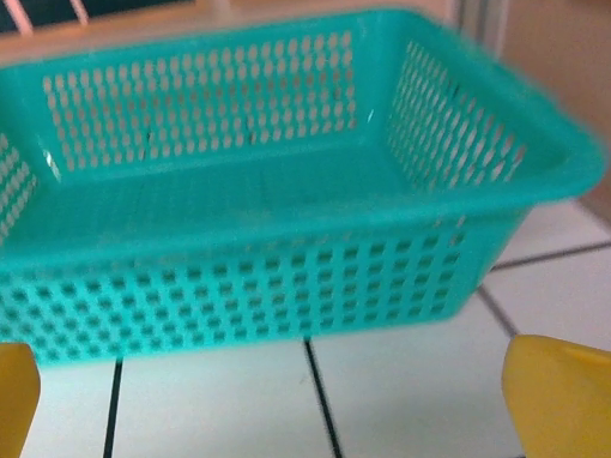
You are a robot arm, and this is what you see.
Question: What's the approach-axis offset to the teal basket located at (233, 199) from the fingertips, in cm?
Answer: 24.7 centimetres

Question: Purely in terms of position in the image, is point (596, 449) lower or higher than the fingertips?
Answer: lower

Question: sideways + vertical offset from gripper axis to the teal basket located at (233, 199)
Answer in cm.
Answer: left 2.0 centimetres and down 9.2 centimetres

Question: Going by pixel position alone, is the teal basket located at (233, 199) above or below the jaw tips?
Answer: above

